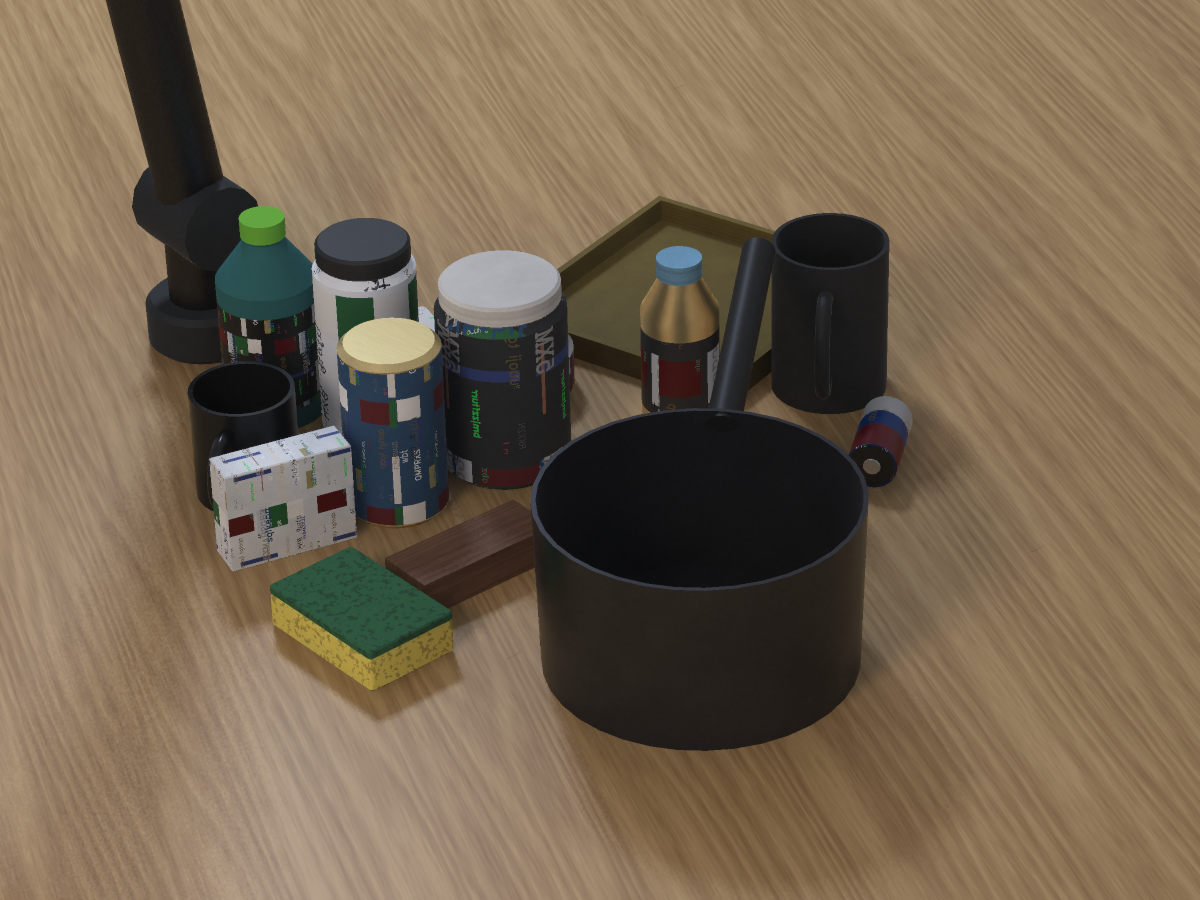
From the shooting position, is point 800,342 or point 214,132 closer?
point 800,342

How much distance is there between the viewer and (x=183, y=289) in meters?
2.66

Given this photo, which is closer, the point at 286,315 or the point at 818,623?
the point at 818,623

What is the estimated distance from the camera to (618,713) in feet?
7.51

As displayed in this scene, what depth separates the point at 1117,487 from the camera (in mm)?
2520

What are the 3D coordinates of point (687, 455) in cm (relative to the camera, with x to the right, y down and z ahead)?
(5.4, 0.3, 240.7)

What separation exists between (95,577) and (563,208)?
1.828 ft

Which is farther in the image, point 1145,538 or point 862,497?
point 1145,538

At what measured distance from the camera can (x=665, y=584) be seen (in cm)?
242.9

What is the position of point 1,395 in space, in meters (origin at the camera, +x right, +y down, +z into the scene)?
(-0.406, -0.037, 2.648)

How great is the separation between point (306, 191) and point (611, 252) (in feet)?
0.82

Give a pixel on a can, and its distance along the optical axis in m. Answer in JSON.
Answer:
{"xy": [394, 420], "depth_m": 2.450}

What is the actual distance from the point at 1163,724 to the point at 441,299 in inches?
21.10

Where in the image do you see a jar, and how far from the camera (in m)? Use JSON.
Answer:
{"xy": [503, 367], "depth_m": 2.478}

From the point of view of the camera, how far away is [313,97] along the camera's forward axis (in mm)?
3019

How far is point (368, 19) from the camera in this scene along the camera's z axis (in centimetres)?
313.4

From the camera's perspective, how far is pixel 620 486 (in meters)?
2.40

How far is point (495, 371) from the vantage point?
2.48 m

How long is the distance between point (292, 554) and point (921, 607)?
399 millimetres
